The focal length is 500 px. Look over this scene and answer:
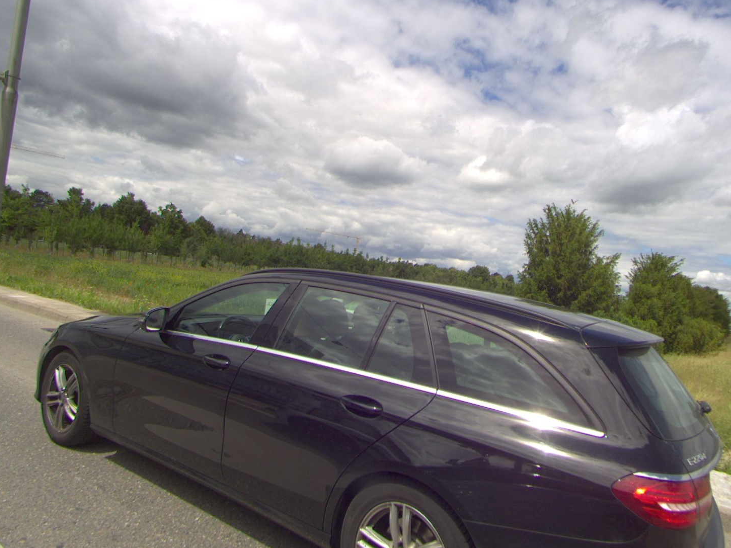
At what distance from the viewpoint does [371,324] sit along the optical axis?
3.62 m

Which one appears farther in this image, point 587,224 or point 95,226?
point 95,226

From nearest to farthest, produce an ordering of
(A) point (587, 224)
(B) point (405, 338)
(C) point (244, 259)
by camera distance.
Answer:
1. (B) point (405, 338)
2. (A) point (587, 224)
3. (C) point (244, 259)

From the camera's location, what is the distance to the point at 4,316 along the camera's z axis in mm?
9132

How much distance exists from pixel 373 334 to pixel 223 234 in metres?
64.3

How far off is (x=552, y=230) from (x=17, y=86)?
15.7 m

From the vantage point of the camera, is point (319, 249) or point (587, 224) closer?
point (587, 224)

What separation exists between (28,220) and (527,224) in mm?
52952

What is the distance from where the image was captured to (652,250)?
28.2 m

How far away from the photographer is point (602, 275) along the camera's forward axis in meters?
15.2

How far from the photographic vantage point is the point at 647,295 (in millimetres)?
25314

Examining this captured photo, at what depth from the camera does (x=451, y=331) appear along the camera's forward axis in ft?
7.50

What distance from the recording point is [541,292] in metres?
15.3

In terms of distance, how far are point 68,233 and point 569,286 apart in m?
48.8

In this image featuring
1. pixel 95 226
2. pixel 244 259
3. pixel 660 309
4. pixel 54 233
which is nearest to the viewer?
pixel 660 309

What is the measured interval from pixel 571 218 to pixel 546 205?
34.9 inches

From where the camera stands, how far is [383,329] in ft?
12.0

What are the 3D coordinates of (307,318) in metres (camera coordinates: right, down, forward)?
(-0.32, 0.24, 2.81)

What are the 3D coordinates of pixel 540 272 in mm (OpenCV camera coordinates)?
(5441, -34, 15066)

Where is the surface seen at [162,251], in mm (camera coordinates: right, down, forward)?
(-25532, -2650, 66077)

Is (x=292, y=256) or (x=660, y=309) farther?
(x=292, y=256)

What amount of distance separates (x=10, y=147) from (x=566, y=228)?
16388 mm

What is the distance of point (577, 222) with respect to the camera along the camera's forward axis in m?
15.2
